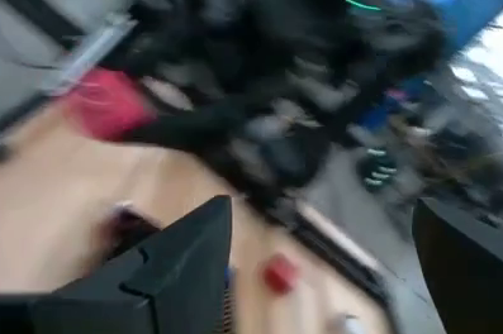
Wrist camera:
What gripper opening do I need for the small red block at <280, 270> in m? Leave out the unit. Answer: 0.050
